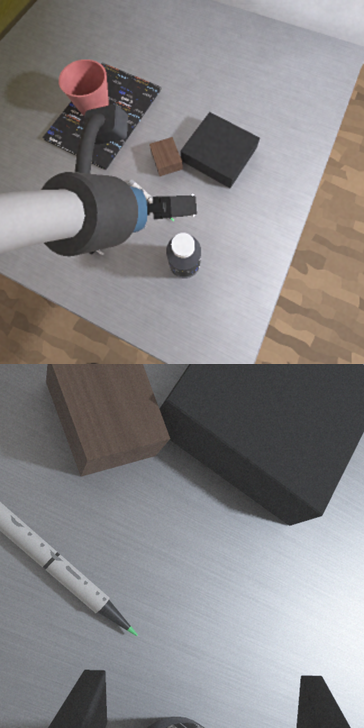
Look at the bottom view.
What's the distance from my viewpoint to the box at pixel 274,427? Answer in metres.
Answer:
Approx. 0.249 m
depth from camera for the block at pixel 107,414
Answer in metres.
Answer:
Approx. 0.229 m
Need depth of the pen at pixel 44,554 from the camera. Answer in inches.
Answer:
Approx. 9.1 in
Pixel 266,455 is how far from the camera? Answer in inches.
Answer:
Approx. 9.7 in
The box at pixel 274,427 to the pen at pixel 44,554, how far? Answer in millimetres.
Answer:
Approx. 134 mm
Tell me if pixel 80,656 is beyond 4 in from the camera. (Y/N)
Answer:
Y
